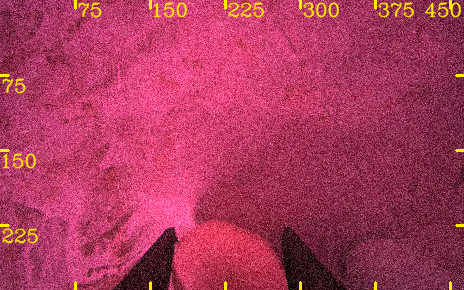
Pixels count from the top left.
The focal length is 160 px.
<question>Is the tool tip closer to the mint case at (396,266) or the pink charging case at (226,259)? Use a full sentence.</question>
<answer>The fingertips lie closer to one of the mint case at (396,266) and the pink charging case at (226,259): the pink charging case.</answer>
